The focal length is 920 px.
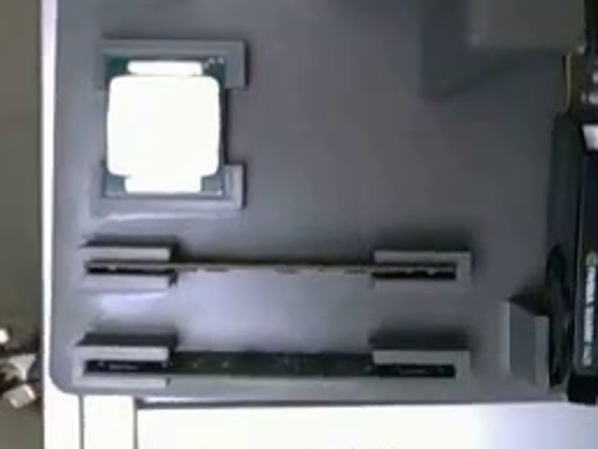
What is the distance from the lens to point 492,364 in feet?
1.188

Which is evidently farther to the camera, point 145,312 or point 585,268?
point 145,312

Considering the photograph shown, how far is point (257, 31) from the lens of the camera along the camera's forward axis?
1.164 feet

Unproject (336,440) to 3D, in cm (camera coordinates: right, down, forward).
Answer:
(1.5, 8.5, 37.4)

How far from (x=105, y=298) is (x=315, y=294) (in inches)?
3.19

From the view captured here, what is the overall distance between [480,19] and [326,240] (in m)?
0.153

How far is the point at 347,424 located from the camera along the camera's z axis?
0.374 m

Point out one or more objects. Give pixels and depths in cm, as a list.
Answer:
- grey parts tray (310,40): 35.6 cm
- processor chip (166,129): 34.3 cm

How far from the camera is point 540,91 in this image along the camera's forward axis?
357mm

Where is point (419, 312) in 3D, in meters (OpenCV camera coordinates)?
(0.047, 0.033, 0.360)

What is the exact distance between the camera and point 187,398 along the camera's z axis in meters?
0.369

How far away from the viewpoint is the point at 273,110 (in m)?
0.356

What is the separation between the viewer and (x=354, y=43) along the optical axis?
0.356 m

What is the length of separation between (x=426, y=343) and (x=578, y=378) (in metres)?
0.075

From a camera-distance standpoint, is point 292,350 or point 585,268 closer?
point 585,268

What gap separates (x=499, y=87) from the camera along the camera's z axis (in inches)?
14.05

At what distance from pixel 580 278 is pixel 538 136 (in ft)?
0.284
